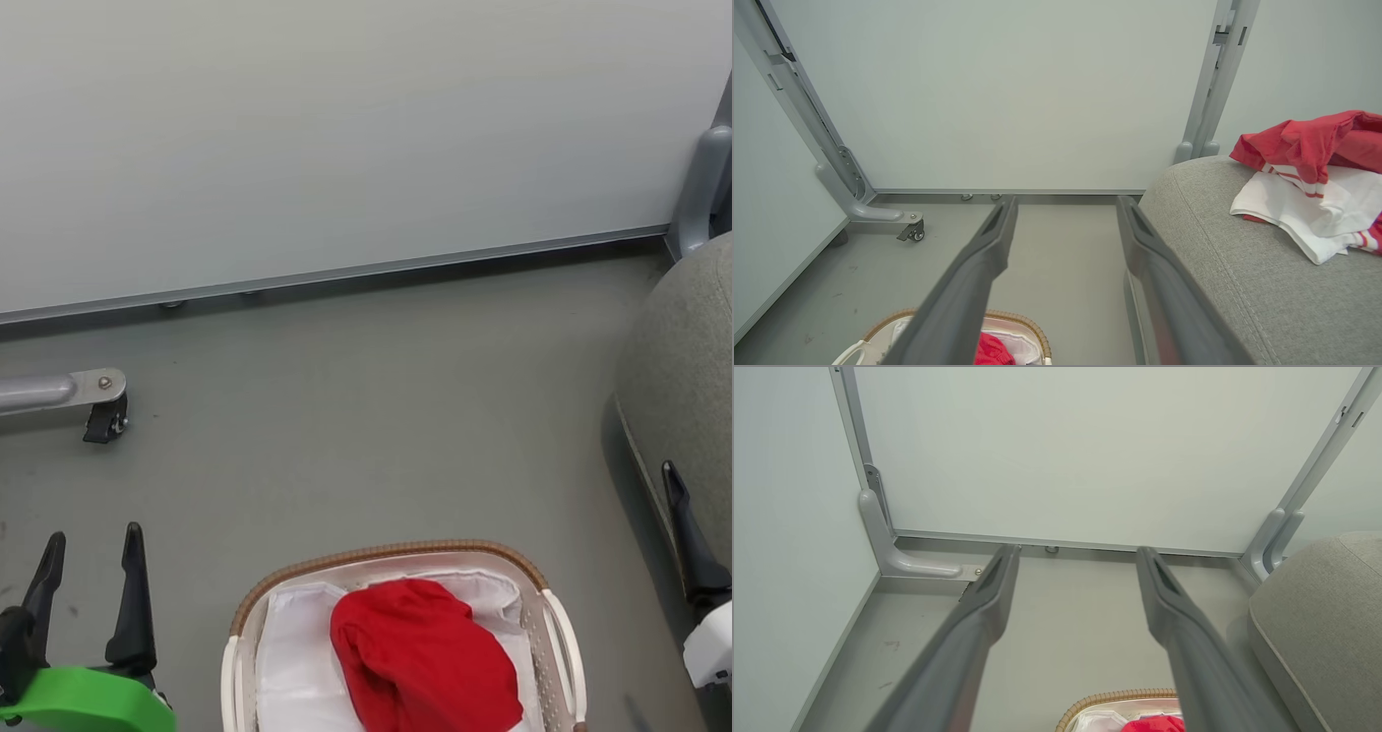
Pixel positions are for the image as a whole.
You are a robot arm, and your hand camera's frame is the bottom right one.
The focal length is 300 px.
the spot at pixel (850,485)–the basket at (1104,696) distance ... 19.2 inches
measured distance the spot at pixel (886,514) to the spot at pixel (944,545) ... 6.7 inches
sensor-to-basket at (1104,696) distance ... 15.2 inches
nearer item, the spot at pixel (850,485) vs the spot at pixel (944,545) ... The spot at pixel (850,485)
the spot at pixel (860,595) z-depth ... 20.2 inches
